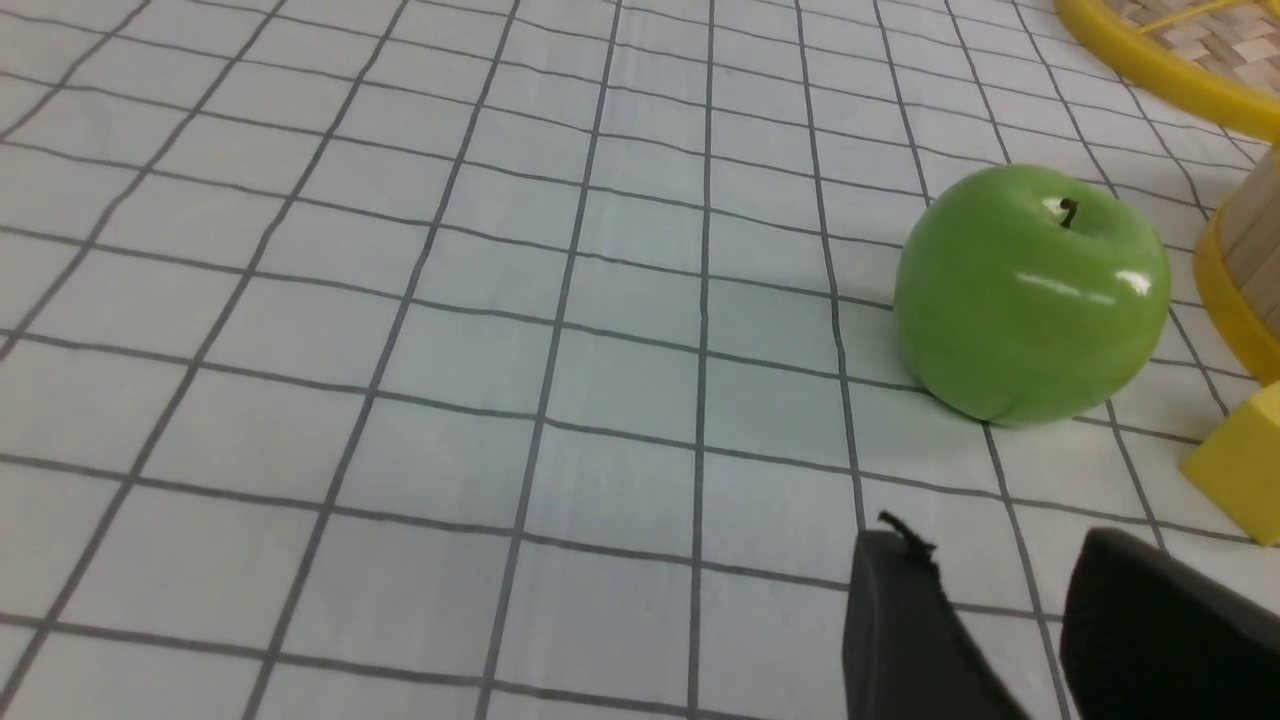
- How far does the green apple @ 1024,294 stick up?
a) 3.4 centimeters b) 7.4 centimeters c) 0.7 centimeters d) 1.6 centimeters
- b)
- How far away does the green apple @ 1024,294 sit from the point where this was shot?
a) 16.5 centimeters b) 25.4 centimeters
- b)
